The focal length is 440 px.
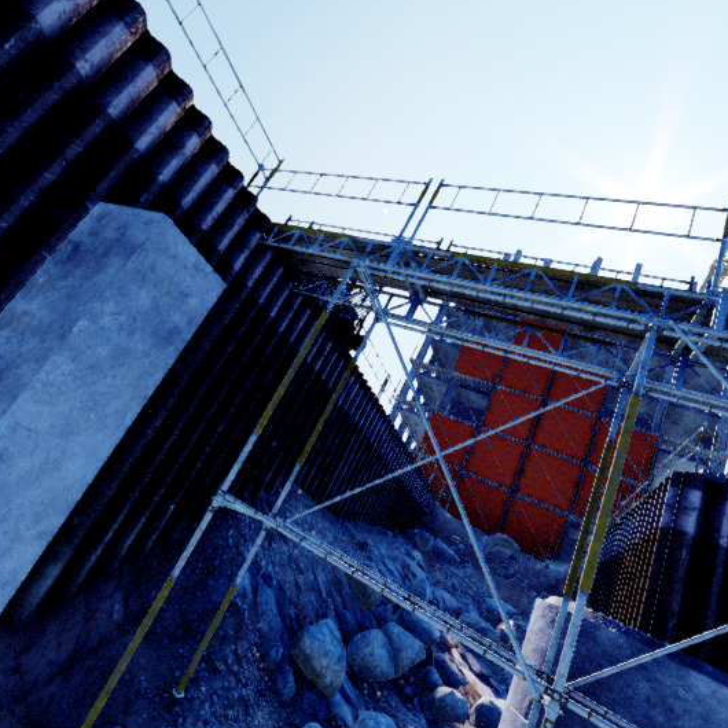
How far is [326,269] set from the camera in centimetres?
873

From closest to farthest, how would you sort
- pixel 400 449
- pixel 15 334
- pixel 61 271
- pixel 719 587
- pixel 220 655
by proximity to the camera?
pixel 15 334 < pixel 61 271 < pixel 220 655 < pixel 719 587 < pixel 400 449

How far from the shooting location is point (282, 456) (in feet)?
36.2

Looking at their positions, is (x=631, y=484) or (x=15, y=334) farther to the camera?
(x=631, y=484)

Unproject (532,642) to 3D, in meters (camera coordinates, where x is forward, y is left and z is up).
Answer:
(6.86, -2.46, -4.10)

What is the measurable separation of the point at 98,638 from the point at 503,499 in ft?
105

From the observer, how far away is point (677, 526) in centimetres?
910

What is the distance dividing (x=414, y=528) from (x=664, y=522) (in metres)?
17.0

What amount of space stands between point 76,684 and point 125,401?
6132 millimetres

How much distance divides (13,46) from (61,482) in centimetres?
474

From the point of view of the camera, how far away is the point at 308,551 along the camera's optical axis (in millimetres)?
10914

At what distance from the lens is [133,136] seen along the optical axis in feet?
17.8

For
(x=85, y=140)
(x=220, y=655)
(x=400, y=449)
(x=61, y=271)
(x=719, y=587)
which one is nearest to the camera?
(x=61, y=271)

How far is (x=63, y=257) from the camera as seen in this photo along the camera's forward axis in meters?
2.26

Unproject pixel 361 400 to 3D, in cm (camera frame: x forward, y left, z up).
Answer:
(1410, 11, -112)

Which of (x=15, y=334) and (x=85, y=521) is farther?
(x=85, y=521)

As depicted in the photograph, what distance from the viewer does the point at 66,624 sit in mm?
6366

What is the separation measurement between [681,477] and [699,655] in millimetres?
3123

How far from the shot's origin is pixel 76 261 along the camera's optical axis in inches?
86.6

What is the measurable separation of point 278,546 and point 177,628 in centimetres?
292

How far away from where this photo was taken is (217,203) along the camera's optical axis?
6.87 m

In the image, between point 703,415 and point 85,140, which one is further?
point 703,415

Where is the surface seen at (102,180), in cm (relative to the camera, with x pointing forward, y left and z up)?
(522, 329, 231)
